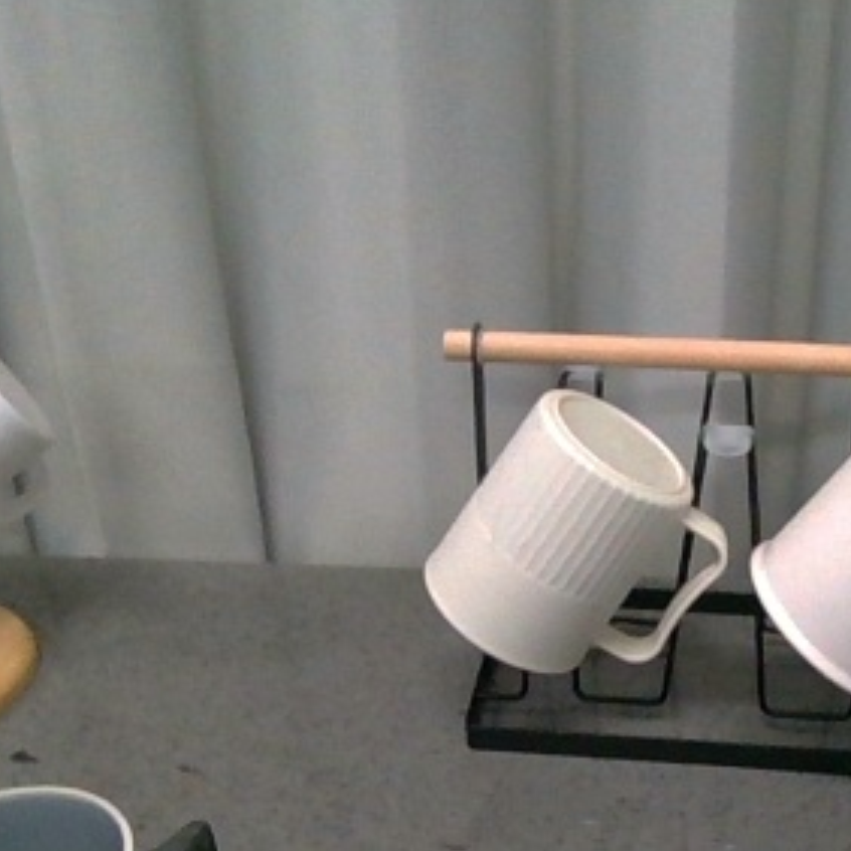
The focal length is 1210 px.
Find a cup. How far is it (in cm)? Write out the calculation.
Position in the image: (580, 508)
Edge pixels: (504, 662), (662, 441)
Apparent size = sqrt((662 - 504)^2 + (662 - 441)^2) = 272 px
Actual size: about 11.6 cm
Depth = focal length * actual size / apparent size = 1210 * 11.6 / 272 = 51.6 cm
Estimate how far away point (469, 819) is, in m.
0.518
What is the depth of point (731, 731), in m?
0.564
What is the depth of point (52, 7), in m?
0.538
